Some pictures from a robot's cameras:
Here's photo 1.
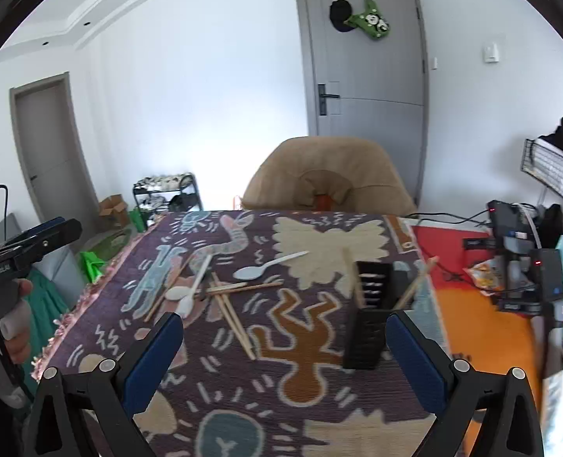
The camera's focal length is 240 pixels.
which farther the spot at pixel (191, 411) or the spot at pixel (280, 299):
The spot at pixel (280, 299)
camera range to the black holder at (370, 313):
0.20 m
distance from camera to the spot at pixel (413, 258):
0.43 m
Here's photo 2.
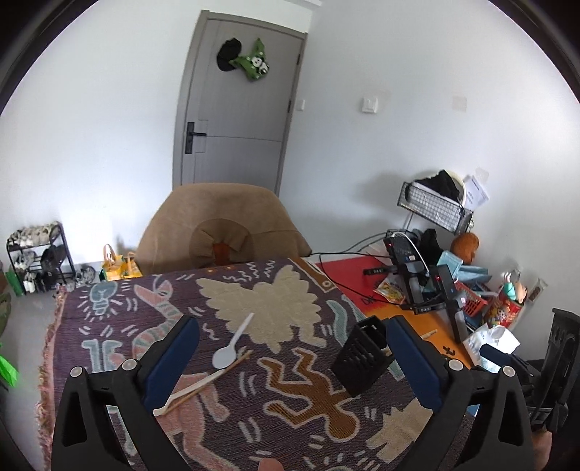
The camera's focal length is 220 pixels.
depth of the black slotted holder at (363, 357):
0.29 m
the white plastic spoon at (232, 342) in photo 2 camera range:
0.36 m
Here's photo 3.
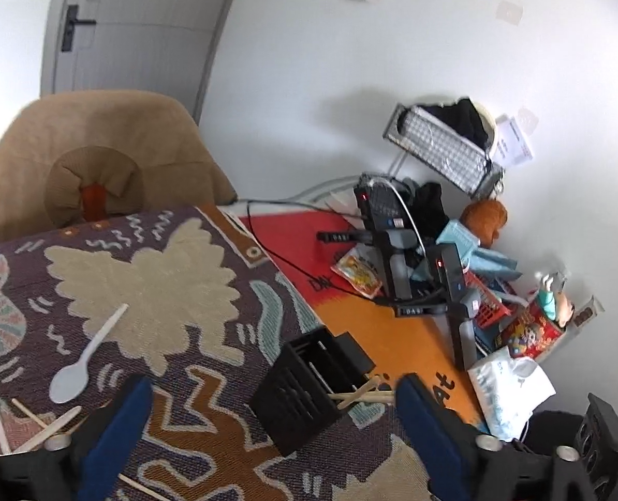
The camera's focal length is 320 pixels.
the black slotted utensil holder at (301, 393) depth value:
0.24 m
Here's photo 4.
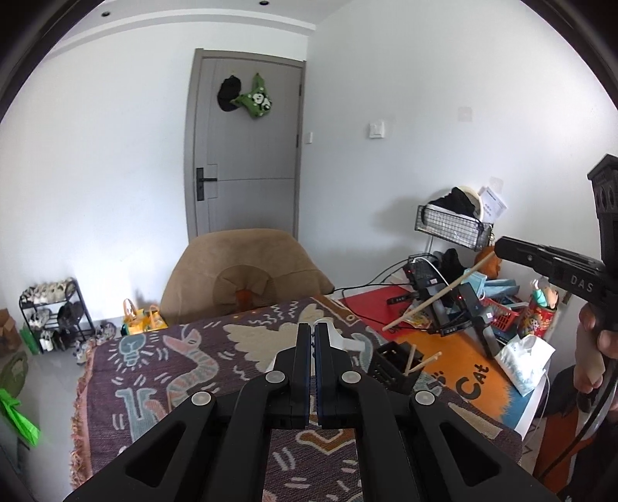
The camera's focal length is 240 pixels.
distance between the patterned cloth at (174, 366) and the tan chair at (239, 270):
0.41 m
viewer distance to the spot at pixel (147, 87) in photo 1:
1.64 m
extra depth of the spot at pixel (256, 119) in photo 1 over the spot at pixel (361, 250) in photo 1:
1.21 m
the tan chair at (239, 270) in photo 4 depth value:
0.76 m
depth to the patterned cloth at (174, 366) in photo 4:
0.41 m
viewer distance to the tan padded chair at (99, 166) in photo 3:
0.52 m
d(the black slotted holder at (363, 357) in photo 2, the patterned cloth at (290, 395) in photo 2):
0.13 m
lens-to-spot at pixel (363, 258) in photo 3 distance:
0.61 m
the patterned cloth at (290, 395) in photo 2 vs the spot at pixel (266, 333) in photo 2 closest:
The patterned cloth at (290, 395) in photo 2
